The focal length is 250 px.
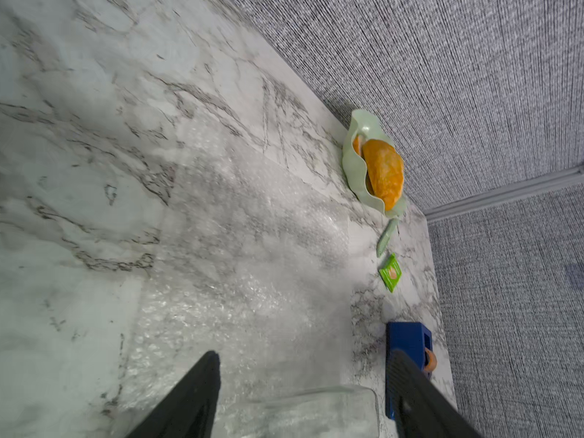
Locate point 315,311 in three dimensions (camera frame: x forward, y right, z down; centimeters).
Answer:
(34.2, 3.4, 12.3)

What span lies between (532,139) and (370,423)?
72.6 cm

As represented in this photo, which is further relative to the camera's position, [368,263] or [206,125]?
[368,263]

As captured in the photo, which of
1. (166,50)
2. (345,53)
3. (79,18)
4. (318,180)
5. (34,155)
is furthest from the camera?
(345,53)

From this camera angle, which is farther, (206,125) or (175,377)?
(206,125)

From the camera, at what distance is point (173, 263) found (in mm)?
225

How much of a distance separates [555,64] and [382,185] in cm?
39.2

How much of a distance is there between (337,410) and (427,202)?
74.0 cm

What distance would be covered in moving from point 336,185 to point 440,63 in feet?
0.967

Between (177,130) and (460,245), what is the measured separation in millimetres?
909

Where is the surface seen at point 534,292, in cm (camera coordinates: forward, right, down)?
(65.9, 68.2, 19.3)

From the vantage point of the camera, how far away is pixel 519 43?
1.391 ft

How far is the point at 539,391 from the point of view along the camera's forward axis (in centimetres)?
59.1

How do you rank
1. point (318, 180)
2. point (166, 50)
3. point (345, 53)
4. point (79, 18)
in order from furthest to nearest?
point (345, 53), point (318, 180), point (166, 50), point (79, 18)

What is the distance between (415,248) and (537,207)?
1.290ft

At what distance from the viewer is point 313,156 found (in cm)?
43.2

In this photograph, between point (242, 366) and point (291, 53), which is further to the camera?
point (291, 53)

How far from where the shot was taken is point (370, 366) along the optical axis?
0.406 metres

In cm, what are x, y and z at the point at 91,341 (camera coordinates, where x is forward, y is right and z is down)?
(17.4, -13.9, 8.0)

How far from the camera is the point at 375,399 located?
377 millimetres

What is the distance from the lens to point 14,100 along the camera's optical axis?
178 mm

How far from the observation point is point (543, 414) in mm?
575

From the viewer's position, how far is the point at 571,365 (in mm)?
569
